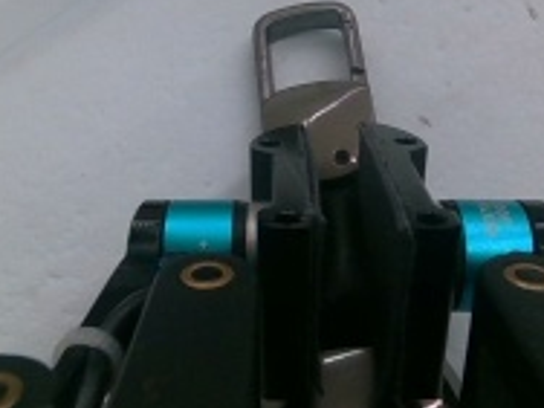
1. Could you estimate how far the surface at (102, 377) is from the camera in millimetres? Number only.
67
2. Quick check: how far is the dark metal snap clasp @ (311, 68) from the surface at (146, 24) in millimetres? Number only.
38
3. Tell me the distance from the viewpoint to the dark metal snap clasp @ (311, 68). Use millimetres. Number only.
131
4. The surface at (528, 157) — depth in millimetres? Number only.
119
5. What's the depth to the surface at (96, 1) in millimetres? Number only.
141
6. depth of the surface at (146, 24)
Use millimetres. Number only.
137
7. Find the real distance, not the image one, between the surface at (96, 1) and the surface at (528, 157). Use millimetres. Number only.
99
